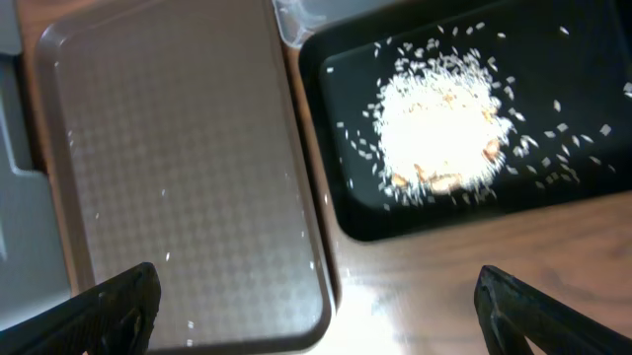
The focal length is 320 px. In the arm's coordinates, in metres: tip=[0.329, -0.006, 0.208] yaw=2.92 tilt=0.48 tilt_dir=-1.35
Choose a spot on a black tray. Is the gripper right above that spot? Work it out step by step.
Black tray: pixel (571, 68)
Spot straight below the gripper: (364, 214)
Offset right in the picture ≈ 0.171 m
Offset up in the picture ≈ 0.127 m
Picture right, in the arm's axes = (cos(yaw), sin(yaw)) = (cos(2.92), sin(2.92)) = (-0.976, 0.220)
Picture up, in the arm's axes = (-sin(yaw), cos(yaw)) = (-0.220, -0.976)
Move = offset right × picture right + offset up × picture up = 0.171 × (-0.976, 0.220) + 0.127 × (-0.220, -0.976) = (-0.195, -0.086) m
New position = tip + move = (0.329, -0.006) + (-0.195, -0.086) = (0.134, -0.092) m
Length of the move = √((-0.195)² + (-0.086)²) = 0.213 m
Lined up (within 0.02 m)? 0.213 ≥ 0.02, so no
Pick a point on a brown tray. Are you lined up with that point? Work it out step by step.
Brown tray: pixel (181, 181)
Spot straight below the gripper: (364, 214)
Offset right in the picture ≈ -0.197 m
Offset up in the picture ≈ 0.030 m
Picture right, in the arm's axes = (cos(yaw), sin(yaw)) = (cos(2.92), sin(2.92)) = (-0.976, 0.220)
Picture up, in the arm's axes = (-sin(yaw), cos(yaw)) = (-0.220, -0.976)
Move = offset right × picture right + offset up × picture up = -0.197 × (-0.976, 0.220) + 0.030 × (-0.220, -0.976) = (0.186, -0.073) m
New position = tip + move = (0.329, -0.006) + (0.186, -0.073) = (0.515, -0.079) m
Length of the move = √(0.186² + (-0.073)²) = 0.200 m
Lined up (within 0.02 m)? 0.200 ≥ 0.02, so no
